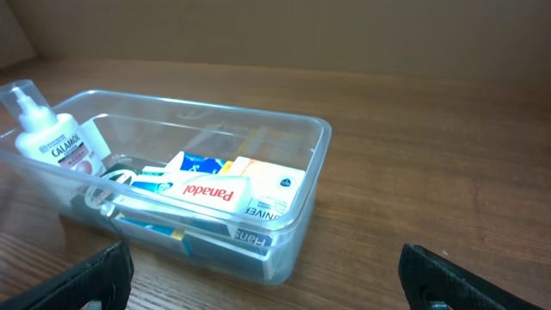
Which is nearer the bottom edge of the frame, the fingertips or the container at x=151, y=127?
the fingertips
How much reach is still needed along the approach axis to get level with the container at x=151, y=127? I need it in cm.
~26.6cm
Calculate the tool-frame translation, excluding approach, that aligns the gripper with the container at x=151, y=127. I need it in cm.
15.7cm left, then 4.7cm down
